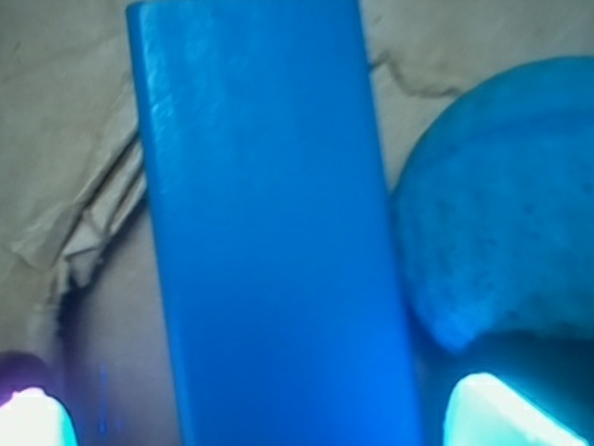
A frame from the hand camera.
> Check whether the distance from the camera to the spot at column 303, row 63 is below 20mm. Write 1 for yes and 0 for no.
0
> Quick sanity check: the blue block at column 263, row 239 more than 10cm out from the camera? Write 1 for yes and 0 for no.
0
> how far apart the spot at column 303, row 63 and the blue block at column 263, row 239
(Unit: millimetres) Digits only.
21
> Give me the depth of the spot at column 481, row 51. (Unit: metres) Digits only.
0.075
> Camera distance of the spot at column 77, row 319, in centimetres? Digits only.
7.2
